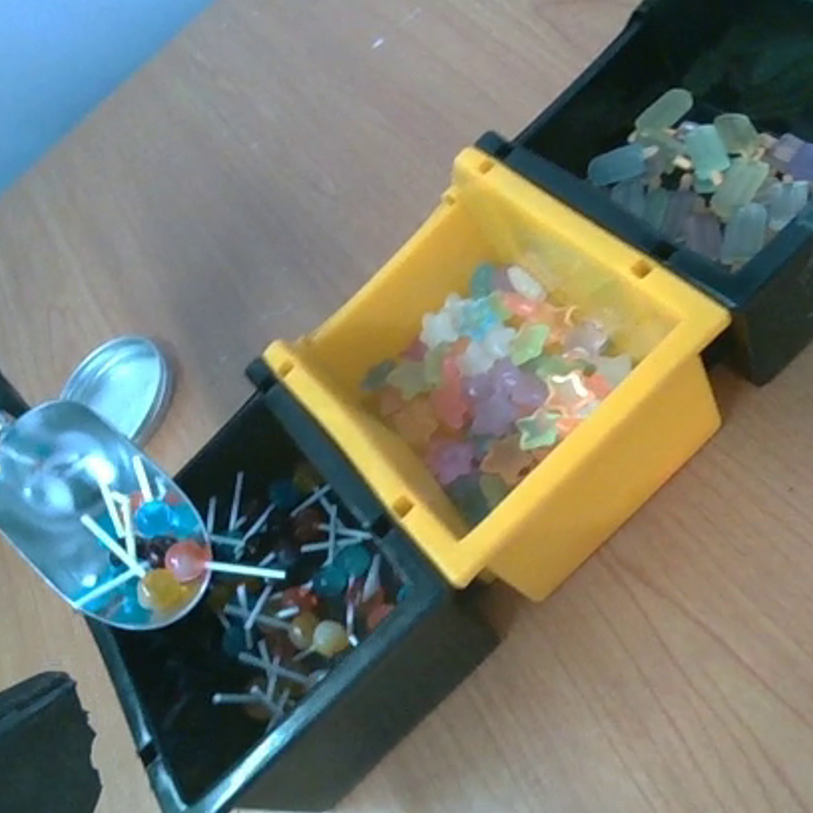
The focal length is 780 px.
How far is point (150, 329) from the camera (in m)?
0.496
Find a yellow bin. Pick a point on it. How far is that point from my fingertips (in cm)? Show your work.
Where the fingertips would meet: at (470, 733), depth ≈ 9.5 cm
Yellow bin: at (656, 419), depth ≈ 26.6 cm
Ahead = object depth - fingertip depth = 26.6 - 9.5 = 17.1 cm
Right of the fingertips ≈ 6.5 cm
Down from the fingertips ≈ -4.7 cm
Straight-line distance = √(ahead² + right² + down²) = √(17.1² + 6.5² + (-4.7)²) = 18.9 cm
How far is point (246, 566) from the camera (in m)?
0.363
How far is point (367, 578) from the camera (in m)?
0.340
